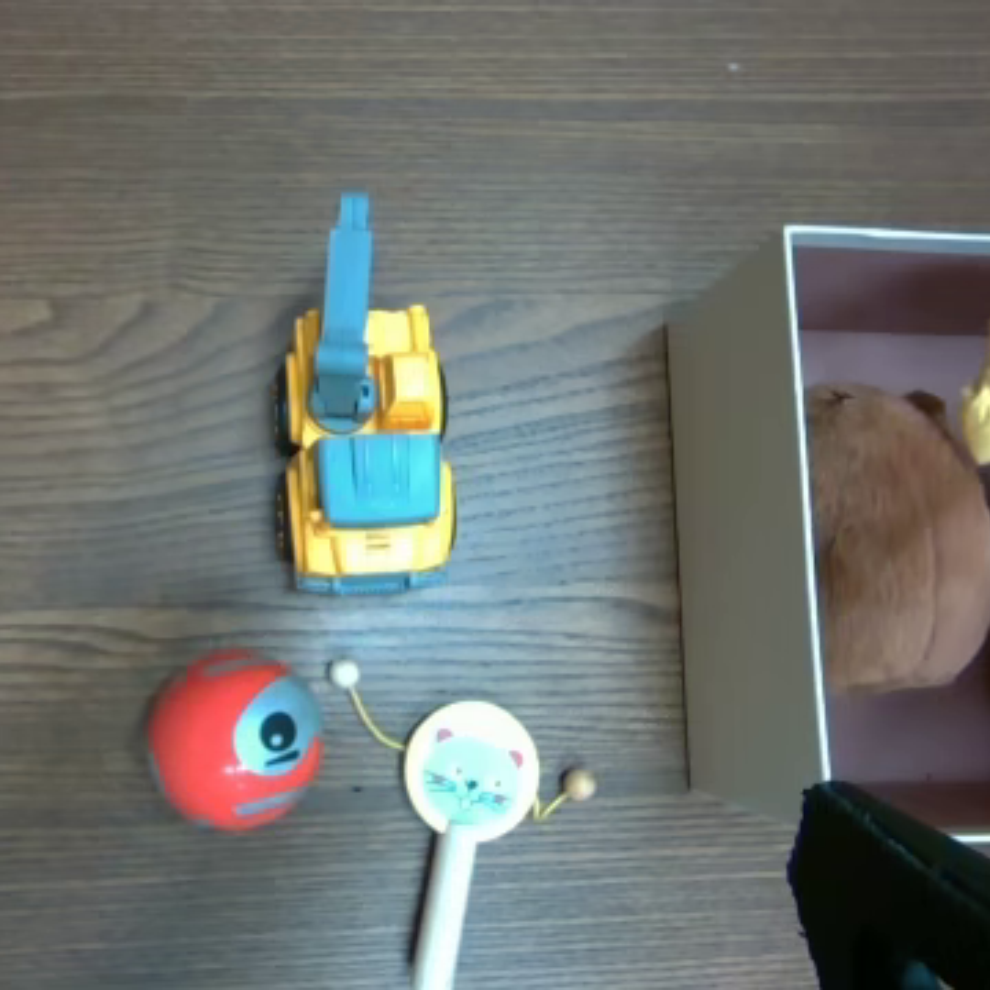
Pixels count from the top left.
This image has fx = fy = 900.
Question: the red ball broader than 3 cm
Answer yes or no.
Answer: Yes.

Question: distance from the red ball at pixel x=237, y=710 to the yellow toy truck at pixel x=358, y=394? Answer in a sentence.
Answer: The distance of the red ball at pixel x=237, y=710 from the yellow toy truck at pixel x=358, y=394 is about 10.7 cm.

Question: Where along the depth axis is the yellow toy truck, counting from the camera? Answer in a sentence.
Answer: The estimated depth of the yellow toy truck from the camera is 28.3 cm.

